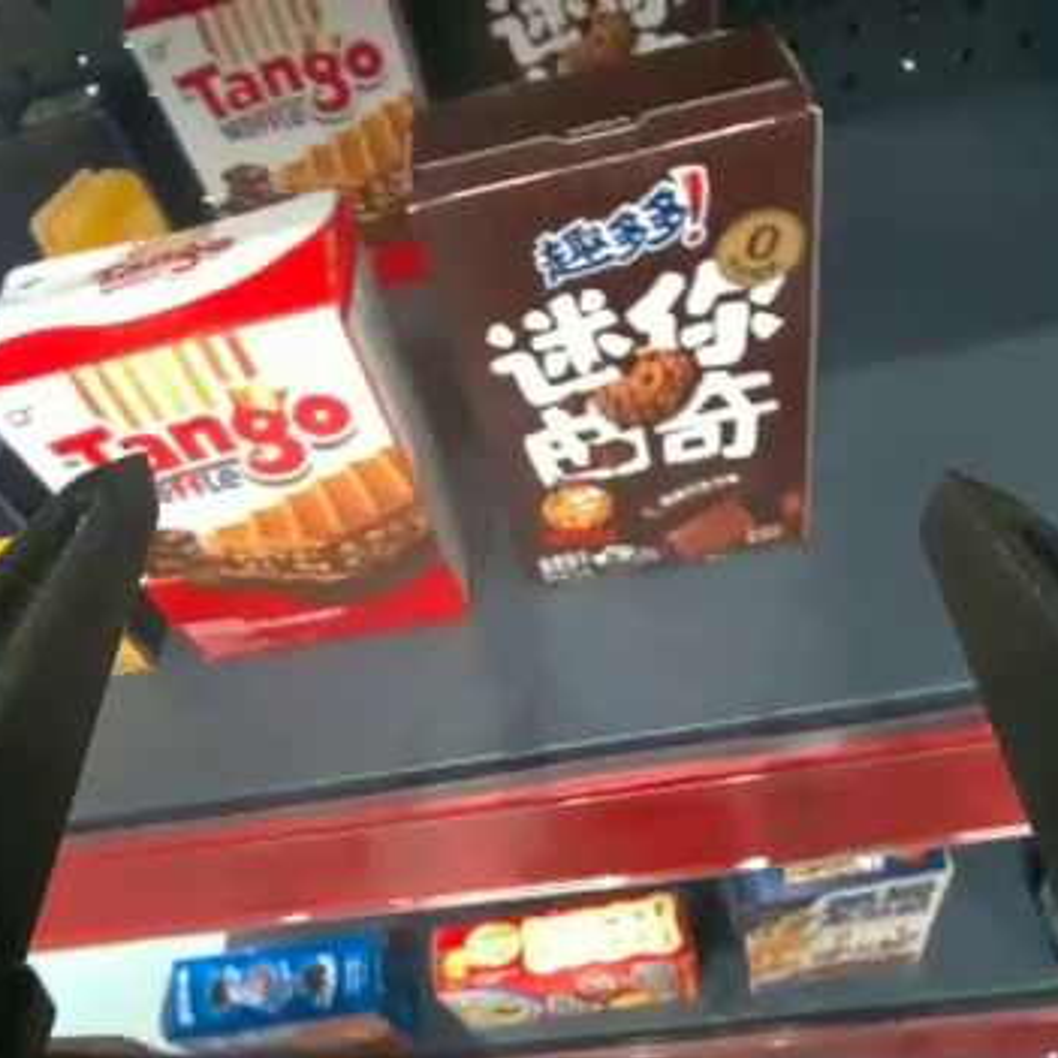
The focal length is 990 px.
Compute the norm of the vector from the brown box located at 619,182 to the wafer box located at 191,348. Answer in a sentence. It comes to 4.1 inches.
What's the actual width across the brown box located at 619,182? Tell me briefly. About 3.5 inches, judging by the image.
